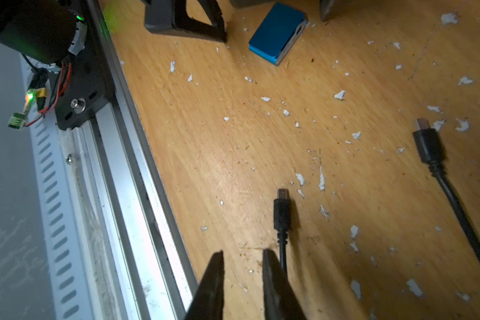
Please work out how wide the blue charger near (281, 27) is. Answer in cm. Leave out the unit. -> 4.3
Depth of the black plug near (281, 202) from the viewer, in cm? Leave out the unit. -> 15.2
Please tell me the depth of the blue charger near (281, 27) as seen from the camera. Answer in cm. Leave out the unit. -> 18.2
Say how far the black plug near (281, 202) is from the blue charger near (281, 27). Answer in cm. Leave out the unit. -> 12.4
